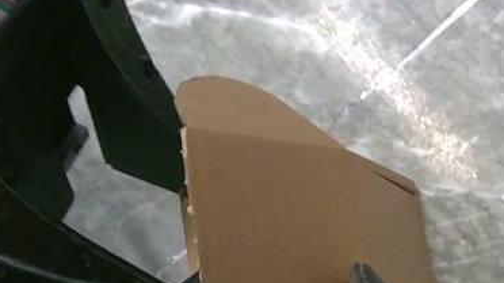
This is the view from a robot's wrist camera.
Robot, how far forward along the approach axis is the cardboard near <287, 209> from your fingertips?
1.2 cm
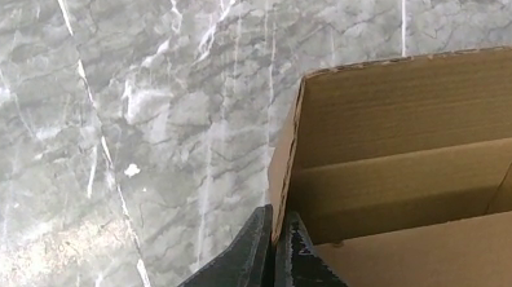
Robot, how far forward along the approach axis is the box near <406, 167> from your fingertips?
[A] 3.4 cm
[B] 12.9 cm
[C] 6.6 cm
[A]
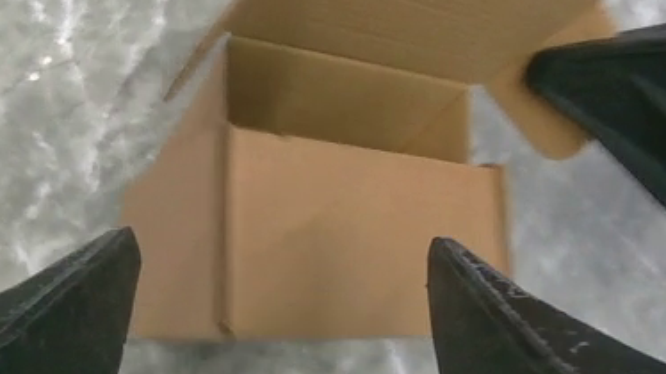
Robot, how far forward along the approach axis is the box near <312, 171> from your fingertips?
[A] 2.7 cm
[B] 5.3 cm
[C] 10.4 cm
[B]
